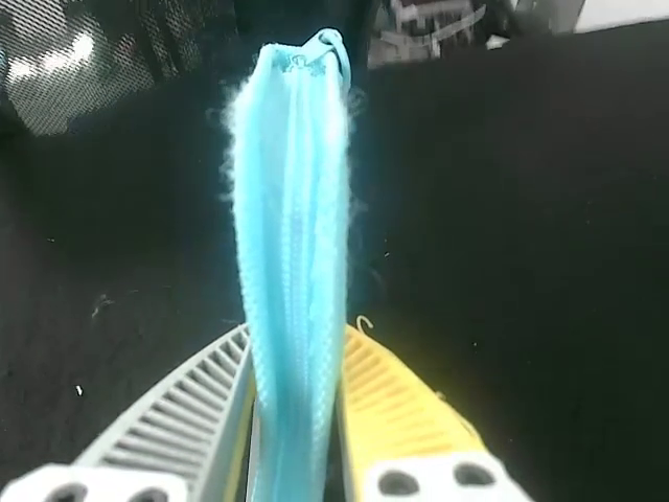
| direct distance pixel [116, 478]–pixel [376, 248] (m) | 0.243 |
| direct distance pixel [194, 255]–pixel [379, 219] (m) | 0.125 |
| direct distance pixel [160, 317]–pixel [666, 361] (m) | 0.270 |
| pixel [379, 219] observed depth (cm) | 31.5 |
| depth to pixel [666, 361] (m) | 0.222 |
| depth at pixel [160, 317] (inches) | 11.3 |
